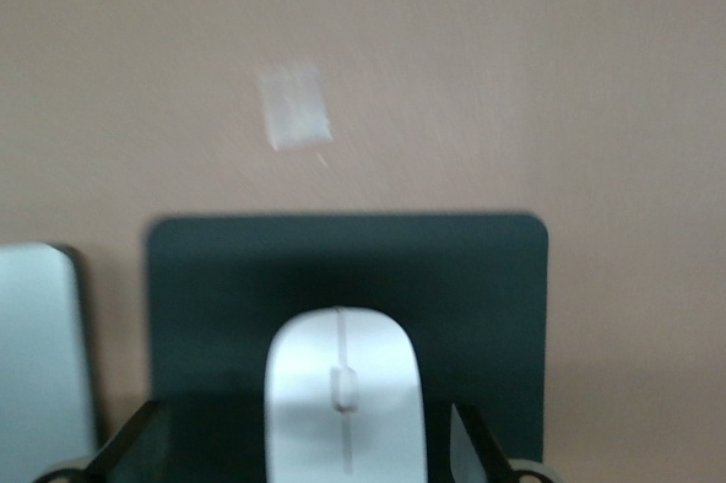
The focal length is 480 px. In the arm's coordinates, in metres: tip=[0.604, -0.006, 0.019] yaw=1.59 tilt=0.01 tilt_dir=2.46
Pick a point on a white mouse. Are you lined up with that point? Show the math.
White mouse: pixel (345, 432)
Where the gripper would land: (315, 390)
Gap right in the picture ≈ 0.012 m
Gap up in the picture ≈ -0.015 m
Picture right, in the arm's axes = (cos(yaw), sin(yaw)) = (cos(1.59), sin(1.59)) = (-0.019, 1.000)
Picture up, in the arm's axes = (-sin(yaw), cos(yaw)) = (-1.000, -0.019)
Move = gap right · picture right + gap up · picture up = 0.012 · (-0.019, 1.000) + (-0.015) · (-1.000, -0.019) = (0.015, 0.012) m
Target = tip + move = (0.604, -0.006) + (0.015, 0.012) = (0.619, 0.006) m
Distance to move = √(0.015² + 0.012²) = 0.019 m
Lined up (within 0.02 m)? 0.019 < 0.02, so yes
